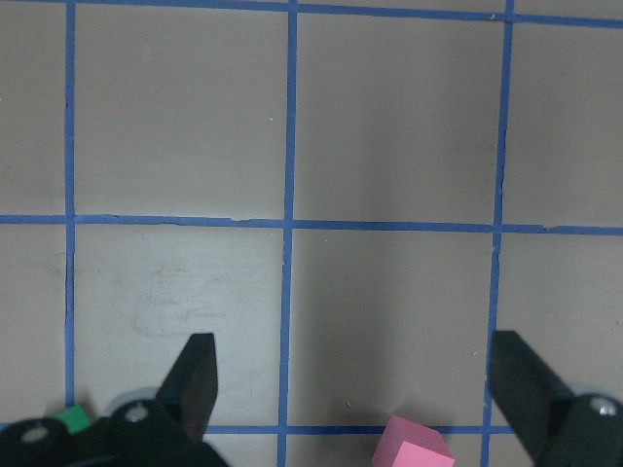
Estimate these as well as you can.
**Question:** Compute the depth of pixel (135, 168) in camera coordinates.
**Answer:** 49.8 centimetres

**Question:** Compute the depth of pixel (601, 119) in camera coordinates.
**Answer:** 51.9 centimetres

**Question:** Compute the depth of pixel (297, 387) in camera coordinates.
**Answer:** 52.0 centimetres

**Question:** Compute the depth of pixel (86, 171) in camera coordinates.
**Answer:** 49.5 centimetres

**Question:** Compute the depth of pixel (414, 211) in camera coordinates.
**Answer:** 51.4 centimetres

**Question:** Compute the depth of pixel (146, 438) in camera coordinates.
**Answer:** 9.0 centimetres

